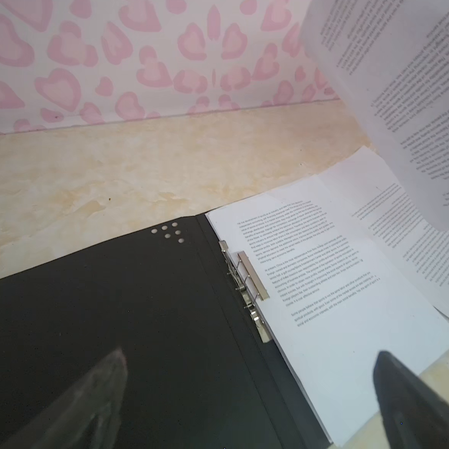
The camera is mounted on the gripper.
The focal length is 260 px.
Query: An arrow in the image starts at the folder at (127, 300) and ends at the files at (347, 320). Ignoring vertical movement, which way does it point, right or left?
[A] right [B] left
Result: A
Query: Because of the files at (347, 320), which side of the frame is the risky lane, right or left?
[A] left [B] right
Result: B
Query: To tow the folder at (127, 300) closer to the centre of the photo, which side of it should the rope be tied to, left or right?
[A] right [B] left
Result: A
